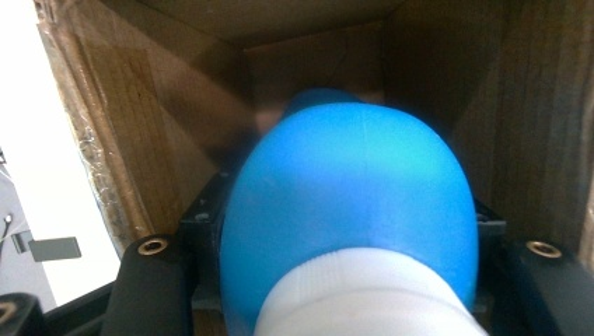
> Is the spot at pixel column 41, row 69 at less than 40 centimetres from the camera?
Yes
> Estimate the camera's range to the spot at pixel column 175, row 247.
Around 6.9 centimetres
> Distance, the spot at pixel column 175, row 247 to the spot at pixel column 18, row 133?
Around 27.5 centimetres
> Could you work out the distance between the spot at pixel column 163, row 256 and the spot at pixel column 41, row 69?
Around 25.8 centimetres
